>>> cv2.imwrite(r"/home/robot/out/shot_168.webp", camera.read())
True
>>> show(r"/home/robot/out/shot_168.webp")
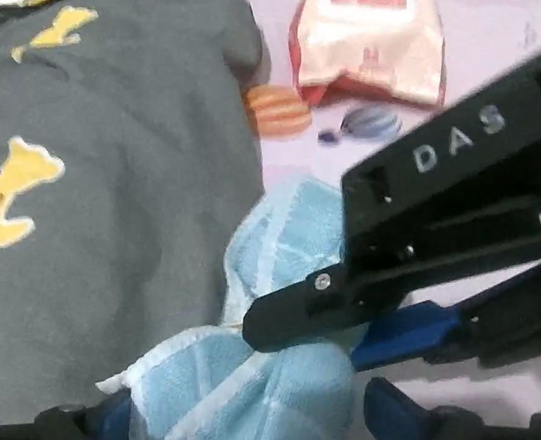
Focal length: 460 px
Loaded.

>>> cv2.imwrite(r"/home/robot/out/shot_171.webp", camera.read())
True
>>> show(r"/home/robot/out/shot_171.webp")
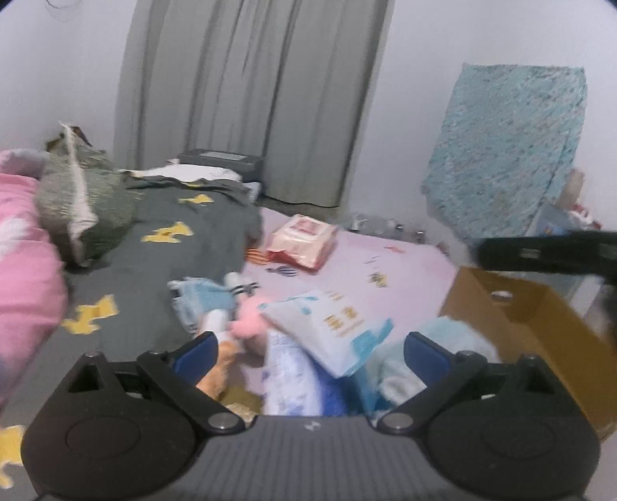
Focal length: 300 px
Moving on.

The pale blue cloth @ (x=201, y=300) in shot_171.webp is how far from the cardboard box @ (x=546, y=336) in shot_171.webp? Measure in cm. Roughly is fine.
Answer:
69
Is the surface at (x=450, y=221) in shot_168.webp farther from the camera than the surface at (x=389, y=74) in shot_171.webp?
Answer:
no
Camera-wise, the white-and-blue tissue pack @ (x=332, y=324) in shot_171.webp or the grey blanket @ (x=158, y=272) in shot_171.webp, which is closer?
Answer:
white-and-blue tissue pack
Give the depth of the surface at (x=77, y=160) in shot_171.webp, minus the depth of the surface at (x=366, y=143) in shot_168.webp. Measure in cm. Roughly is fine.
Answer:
22
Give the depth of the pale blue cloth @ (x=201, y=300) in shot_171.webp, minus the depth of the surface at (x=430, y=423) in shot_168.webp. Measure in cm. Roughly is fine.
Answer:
23
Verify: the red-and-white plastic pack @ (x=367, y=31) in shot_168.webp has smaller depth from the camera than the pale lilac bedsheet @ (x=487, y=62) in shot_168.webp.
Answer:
yes
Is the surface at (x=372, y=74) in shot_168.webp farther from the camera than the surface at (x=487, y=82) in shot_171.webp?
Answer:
no
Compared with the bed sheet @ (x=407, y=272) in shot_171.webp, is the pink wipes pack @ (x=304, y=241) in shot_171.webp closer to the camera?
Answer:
yes
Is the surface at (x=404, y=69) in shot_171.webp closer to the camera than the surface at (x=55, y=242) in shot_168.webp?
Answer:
no
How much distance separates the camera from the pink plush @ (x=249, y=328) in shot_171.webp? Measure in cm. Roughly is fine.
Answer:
32
